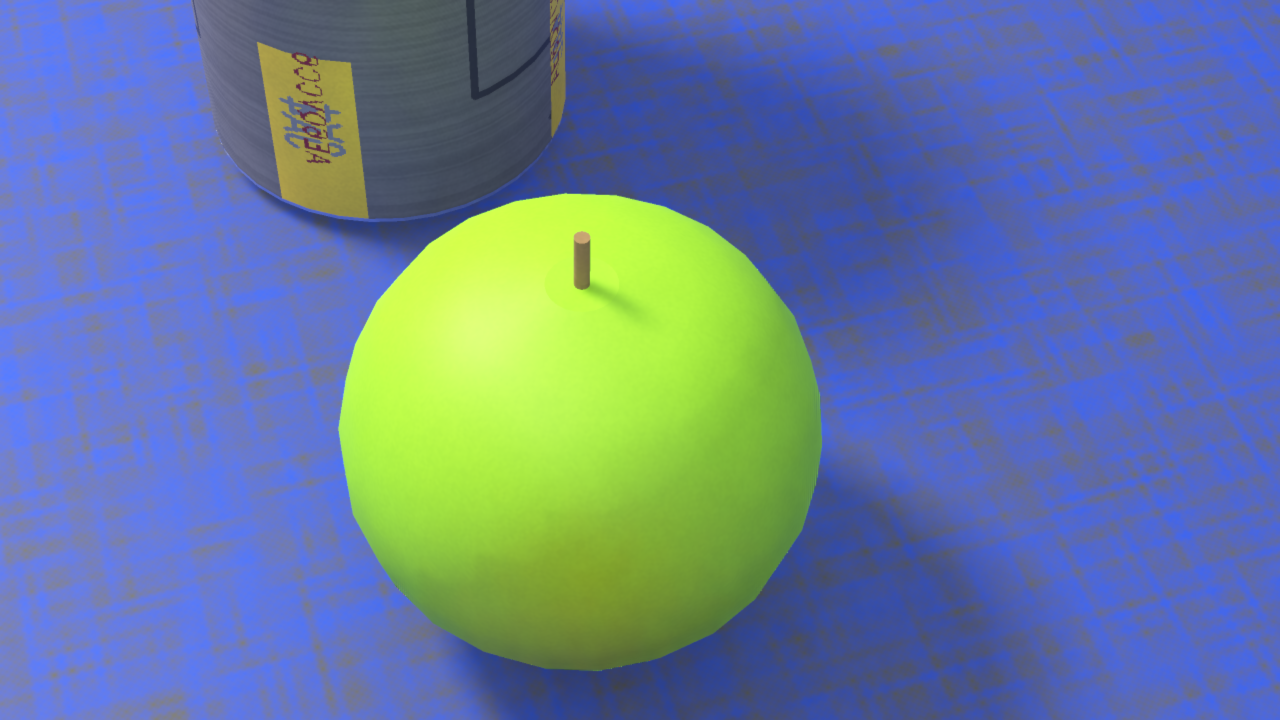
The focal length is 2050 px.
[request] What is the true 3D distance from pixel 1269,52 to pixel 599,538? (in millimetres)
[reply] Around 231mm.
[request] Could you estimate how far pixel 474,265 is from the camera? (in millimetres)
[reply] Around 314mm.
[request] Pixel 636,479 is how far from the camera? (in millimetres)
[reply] Around 299mm.
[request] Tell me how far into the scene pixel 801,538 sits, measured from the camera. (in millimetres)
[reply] Around 367mm.
